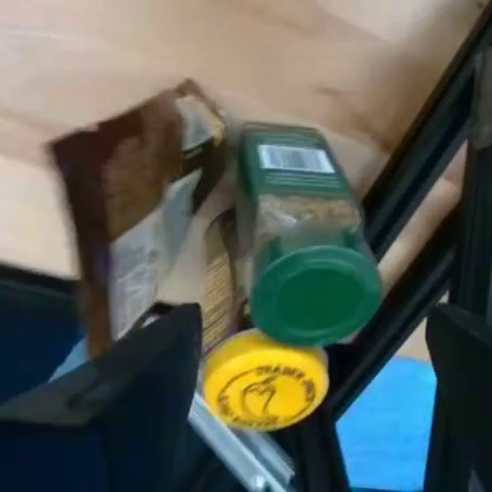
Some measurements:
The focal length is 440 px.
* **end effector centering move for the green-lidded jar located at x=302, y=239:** Left 0.3 cm / up 0.6 cm.
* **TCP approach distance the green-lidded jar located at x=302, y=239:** 3.9 cm.
